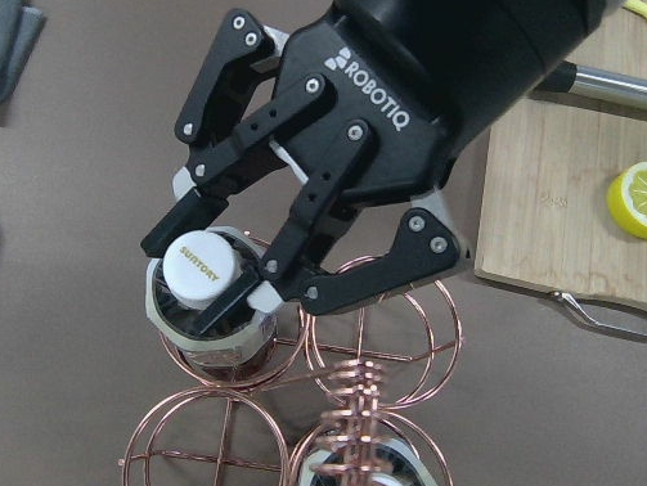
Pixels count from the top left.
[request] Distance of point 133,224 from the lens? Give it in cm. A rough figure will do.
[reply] I'd say 46 cm.
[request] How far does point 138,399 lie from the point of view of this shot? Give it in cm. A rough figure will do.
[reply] 43 cm, roughly.
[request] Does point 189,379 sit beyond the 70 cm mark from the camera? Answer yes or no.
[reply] No
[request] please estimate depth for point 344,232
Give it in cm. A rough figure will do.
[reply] Looks like 23 cm.
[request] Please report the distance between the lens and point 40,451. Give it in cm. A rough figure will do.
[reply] I'd estimate 41 cm.
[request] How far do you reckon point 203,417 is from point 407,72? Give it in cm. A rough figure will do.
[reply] Around 31 cm.
